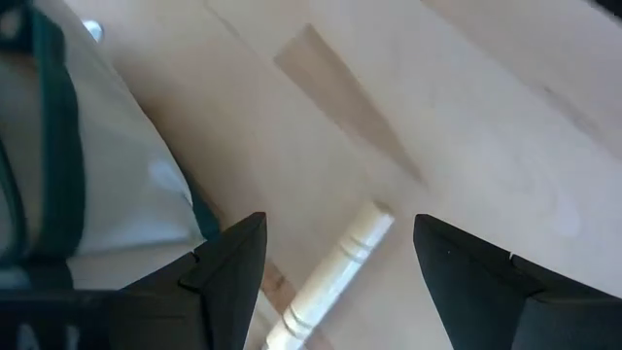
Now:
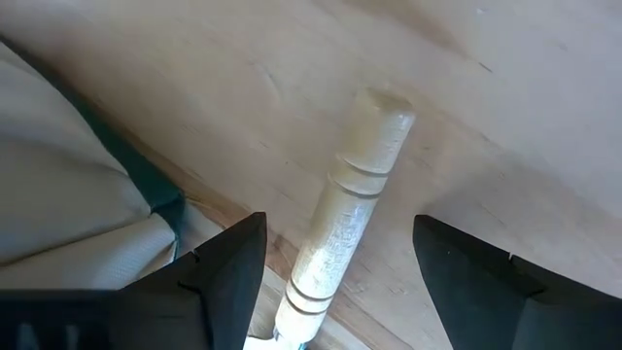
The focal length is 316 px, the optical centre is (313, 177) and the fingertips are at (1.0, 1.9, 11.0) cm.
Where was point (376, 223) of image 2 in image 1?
[355, 284]
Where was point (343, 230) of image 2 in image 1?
[336, 278]
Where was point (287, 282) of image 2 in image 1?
[283, 310]
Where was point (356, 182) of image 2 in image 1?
[351, 247]
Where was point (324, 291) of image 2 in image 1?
[311, 321]
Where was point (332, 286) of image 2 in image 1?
[318, 319]
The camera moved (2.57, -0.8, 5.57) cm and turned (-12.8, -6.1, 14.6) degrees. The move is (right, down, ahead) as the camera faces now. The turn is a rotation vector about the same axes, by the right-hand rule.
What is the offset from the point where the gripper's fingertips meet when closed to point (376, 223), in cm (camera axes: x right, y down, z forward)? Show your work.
Same point in image 1: (355, 284)
Lens distortion: small
Corrected for the turn = (355, 284) rotated by (12.8, 6.1, -14.6) degrees = (403, 194)
Shift in y = 194 − 223 = -29 px
Pixels from centre = 194 − 177 = 17 px
Depth = (focal length × move down − pixels from centre × move ahead) ÷ shift = (316 × (-0.8) − 17 × 5.57) ÷ (-29) = (-252.8 − 94.69) ÷ (-29) = -347.49 ÷ (-29) = 12.0 cm
Right of the camera = (x − centre x) × depth ÷ focal length = (376 − 313) × 12.0 ÷ 316 = 2.4 cm
Down from the camera = (y − centre y) × depth ÷ focal length = (223 − 177) × 12.0 ÷ 316 = 1.7 cm
From the fingertips = (right, down, depth) − fingertips = (2.4, 1.7, 12.0) − (1.0, 1.9, 11.0) = (1.4, -0.2, 1.0) cm
Would closing now pinch that exact spot? maybe
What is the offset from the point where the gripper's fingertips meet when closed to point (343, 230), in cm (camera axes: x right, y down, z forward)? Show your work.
Same point in image 1: (336, 278)
Lens distortion: small
Corrected for the turn = (336, 278) rotated by (12.8, 6.1, -14.6) degrees = (384, 193)
Shift in x = 384 − 343 = 41 px
Pixels from centre = 384 − 313 = 71 px
Depth = (focal length × move right − pixels from centre × move ahead) ÷ shift = (316 × 2.57 − 71 × 5.57) ÷ 41 = (812.12 − 395.47) ÷ 41 = 416.65 ÷ 41 = 10.2 cm
Right of the camera = (x − centre x) × depth ÷ focal length = (343 − 313) × 10.2 ÷ 316 = 1.0 cm
Down from the camera = (y − centre y) × depth ÷ focal length = (230 − 177) × 10.2 ÷ 316 = 1.7 cm
From the fingertips = (right, down, depth) − fingertips = (1.0, 1.7, 10.2) − (1.0, 1.9, 11.0) = (0.0, -0.2, -0.8) cm
Would closing now pinch that exact spot? yes
